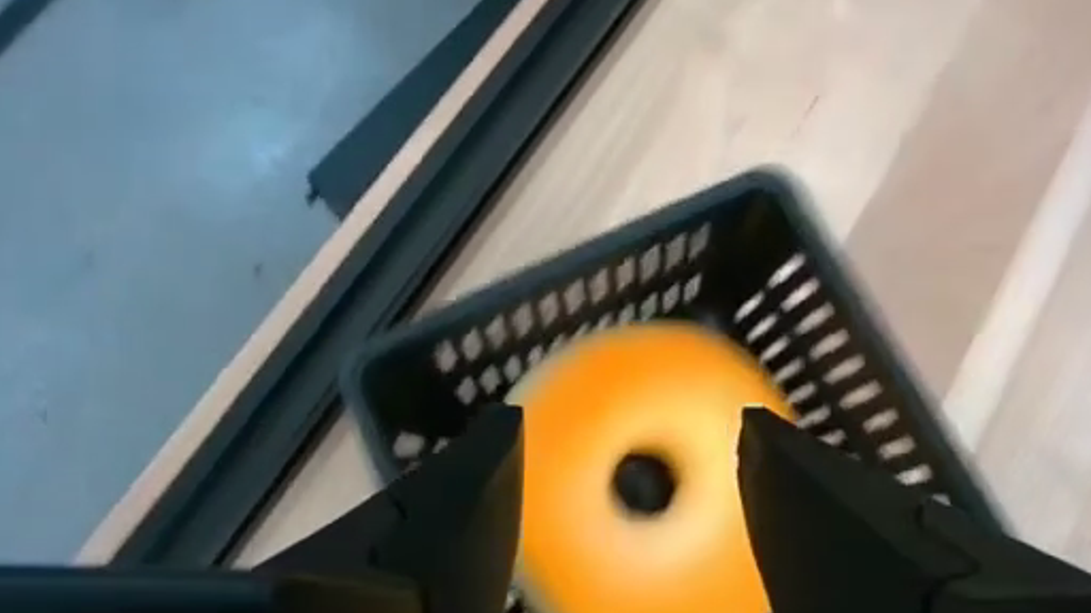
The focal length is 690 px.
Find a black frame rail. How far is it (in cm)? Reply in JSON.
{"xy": [201, 520], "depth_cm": 18.6}
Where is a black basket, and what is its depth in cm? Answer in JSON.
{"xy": [721, 262], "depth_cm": 18.8}
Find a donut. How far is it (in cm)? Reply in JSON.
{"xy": [636, 567], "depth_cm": 14.4}
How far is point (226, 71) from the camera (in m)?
1.298
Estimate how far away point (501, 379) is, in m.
0.189
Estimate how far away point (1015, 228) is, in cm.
21.9
